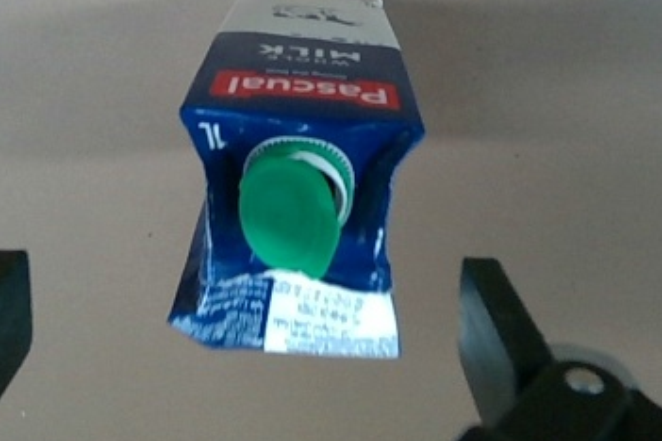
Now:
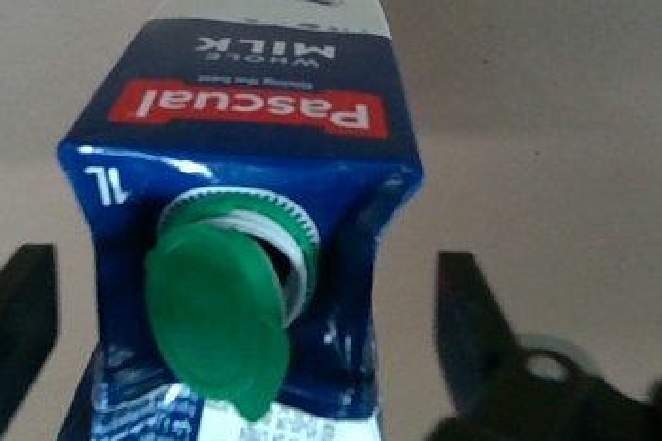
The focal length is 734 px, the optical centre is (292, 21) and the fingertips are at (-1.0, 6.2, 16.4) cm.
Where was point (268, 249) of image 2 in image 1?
[323, 174]
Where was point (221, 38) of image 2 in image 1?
[276, 45]
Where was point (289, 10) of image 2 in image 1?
[323, 28]
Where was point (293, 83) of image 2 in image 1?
[332, 75]
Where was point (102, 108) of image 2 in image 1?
[204, 86]
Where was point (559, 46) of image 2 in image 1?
[536, 65]
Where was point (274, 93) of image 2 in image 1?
[320, 80]
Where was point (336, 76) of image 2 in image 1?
[363, 71]
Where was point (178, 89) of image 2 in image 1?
[253, 76]
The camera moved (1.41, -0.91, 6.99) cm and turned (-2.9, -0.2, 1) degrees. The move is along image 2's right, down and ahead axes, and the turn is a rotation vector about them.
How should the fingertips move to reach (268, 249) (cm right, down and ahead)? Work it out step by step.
In image 1: (323, 174)
Lens distortion: small
With the camera's turn undone = (323, 174) rotated by (2.9, 0.2, -1) degrees = (328, 135)
Disparity in y = 135 - 249 = -114 px
Pixels from centre = 135 - 21 = 114 px
Depth = (focal length * move down - pixels from centre * move ahead) / disparity = (734 * (-0.91) - 114 * 6.99) / (-114) = (-667.94 - 796.86) / (-114) = -1464.8 / (-114) = 12.8 cm
Right of the camera = (x - centre x) * depth / focal length = (268 - 292) * 12.8 / 734 = -0.4 cm
Down from the camera = (y - centre y) * depth / focal length = (249 - 21) * 12.8 / 734 = 4.0 cm
From the fingertips = (right, down, depth) - fingertips = (-0.4, 4.0, 12.8) - (-1.0, 6.2, 16.4) = (0.6, -2.2, -3.6) cm
Is that point where the fingertips would close? no
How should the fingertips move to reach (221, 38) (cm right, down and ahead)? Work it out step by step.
In image 1: (276, 45)
Lens distortion: small
With the camera's turn undone = (276, 45) rotated by (2.9, 0.2, -1) degrees = (279, 8)
Disparity in x = 279 - 221 = 58 px
Pixels from centre = 279 - 292 = -13 px
Depth = (focal length * move right - pixels from centre * move ahead) / disparity = (734 * 1.41 - (-13) * 6.99) / 58 = (1034.94 - (-90.87)) / 58 = 1125.81 / 58 = 19.4 cm
Right of the camera = (x - centre x) * depth / focal length = (221 - 292) * 19.4 / 734 = -1.9 cm
Down from the camera = (y - centre y) * depth / focal length = (38 - 21) * 19.4 / 734 = 0.4 cm
From the fingertips = (right, down, depth) - fingertips = (-1.9, 0.4, 19.4) - (-1.0, 6.2, 16.4) = (-0.9, -5.8, 3.0) cm
Is that point where the fingertips would close? no
